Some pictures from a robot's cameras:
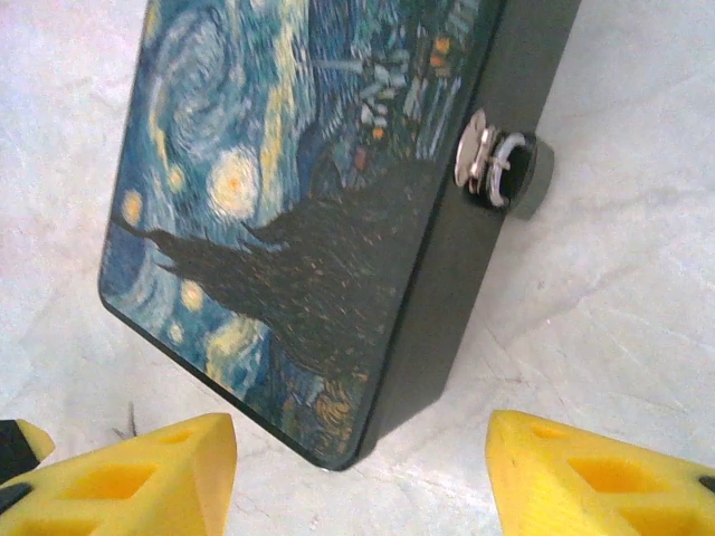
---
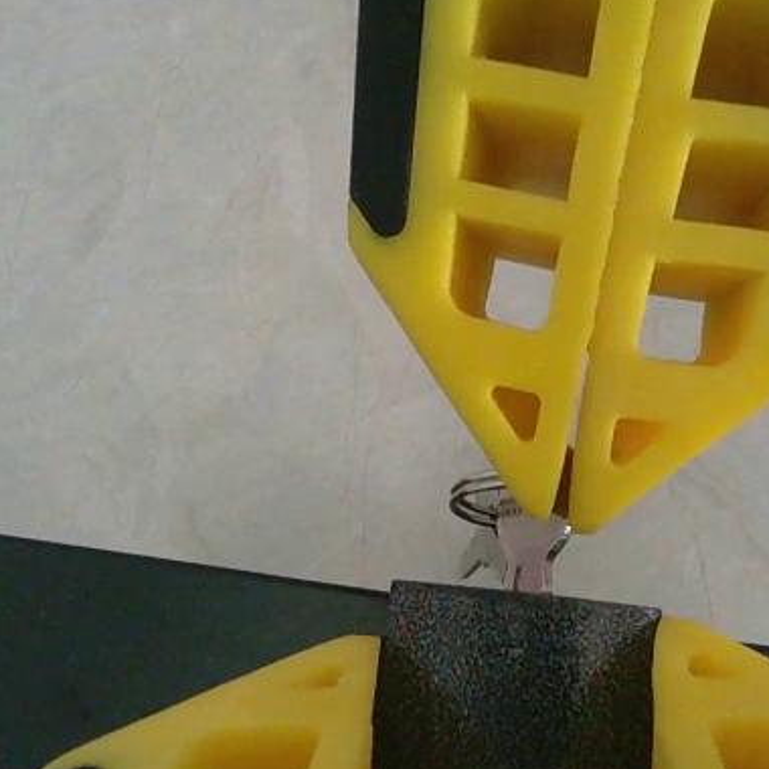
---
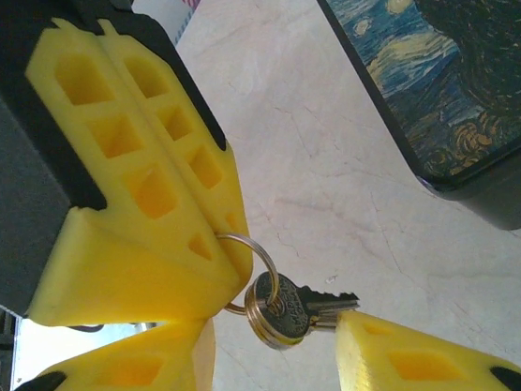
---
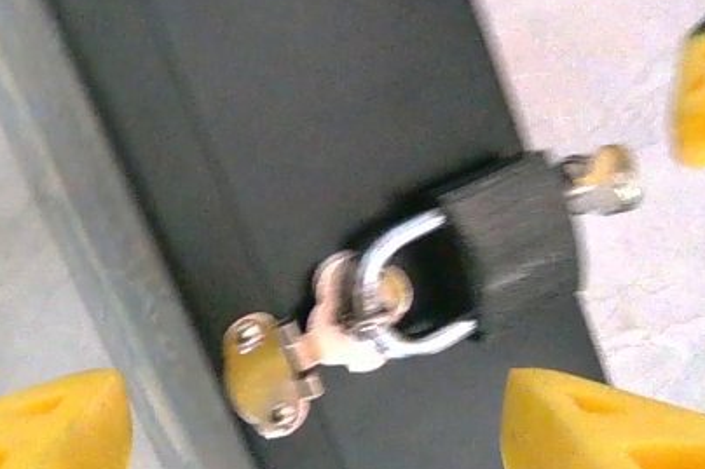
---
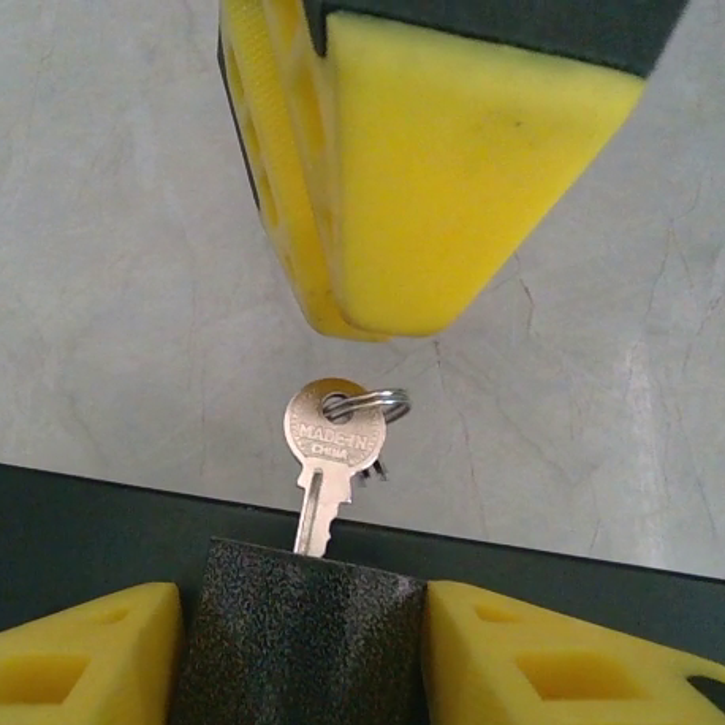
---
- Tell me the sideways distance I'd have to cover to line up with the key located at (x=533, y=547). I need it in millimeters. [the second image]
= 3 to the right
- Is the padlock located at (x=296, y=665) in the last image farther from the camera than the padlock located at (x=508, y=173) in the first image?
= Nope.
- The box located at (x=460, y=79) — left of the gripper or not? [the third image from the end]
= Nope.
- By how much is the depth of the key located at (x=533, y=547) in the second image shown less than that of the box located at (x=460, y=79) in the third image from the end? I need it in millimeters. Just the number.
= 47
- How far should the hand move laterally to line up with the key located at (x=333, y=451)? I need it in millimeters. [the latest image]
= 5 to the right
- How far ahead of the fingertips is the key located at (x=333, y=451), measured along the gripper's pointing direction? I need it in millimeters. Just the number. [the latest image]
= 14
